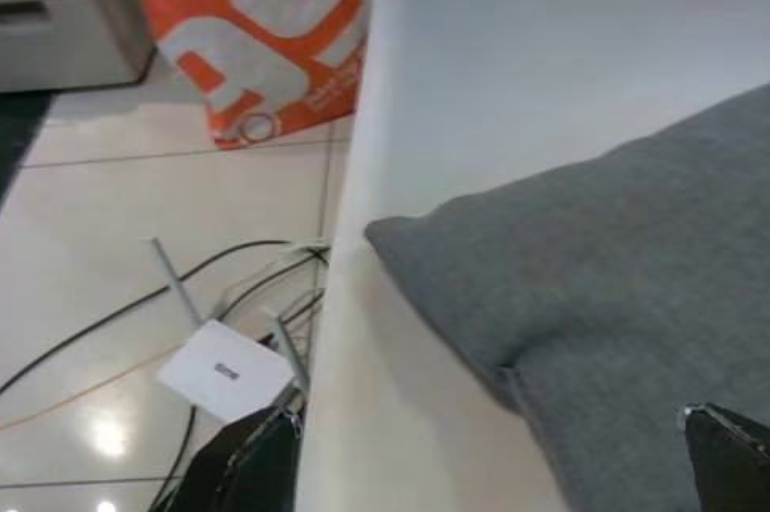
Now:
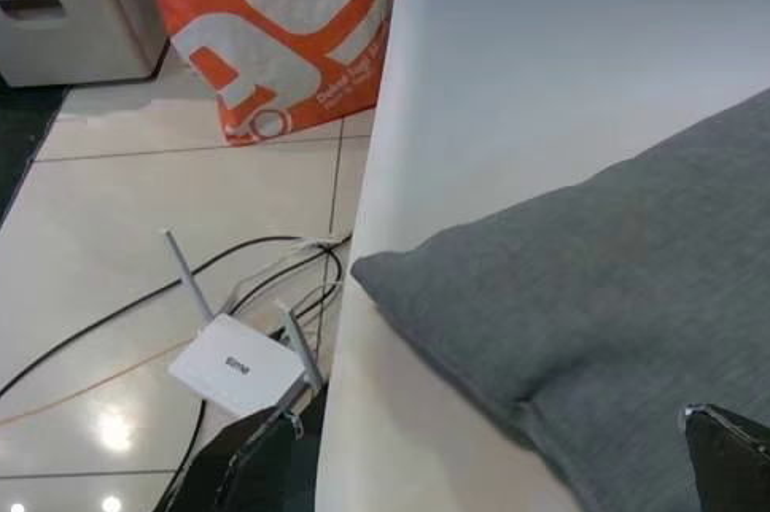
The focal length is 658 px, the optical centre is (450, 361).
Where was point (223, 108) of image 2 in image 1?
[211, 113]
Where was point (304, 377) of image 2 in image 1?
[294, 382]
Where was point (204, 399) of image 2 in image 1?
[193, 406]
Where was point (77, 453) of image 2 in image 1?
[68, 461]
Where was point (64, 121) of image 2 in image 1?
[52, 127]
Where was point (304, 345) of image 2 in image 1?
[293, 351]
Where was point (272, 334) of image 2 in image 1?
[261, 340]
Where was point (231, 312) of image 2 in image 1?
[220, 318]
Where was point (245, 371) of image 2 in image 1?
[235, 377]
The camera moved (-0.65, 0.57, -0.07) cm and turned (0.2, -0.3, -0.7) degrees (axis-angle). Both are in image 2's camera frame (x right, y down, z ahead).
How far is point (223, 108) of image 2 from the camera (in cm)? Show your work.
Same point in image 1: (211, 113)
Lens distortion: small
Corrected for the turn = (211, 113) rotated by (-0.2, 0.3, 0.7) degrees = (218, 113)
Shift in x = 218 - 223 = -5 px, too small to triangulate
Depth by eye ~ 95.6 cm
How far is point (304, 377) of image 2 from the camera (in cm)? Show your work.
Same point in image 1: (294, 382)
Lens distortion: small
Corrected for the turn = (294, 382) rotated by (-0.2, 0.3, 0.7) degrees = (297, 382)
Shift in x = 297 - 304 = -7 px, too small to triangulate
Depth by eye ~ 75.5 cm
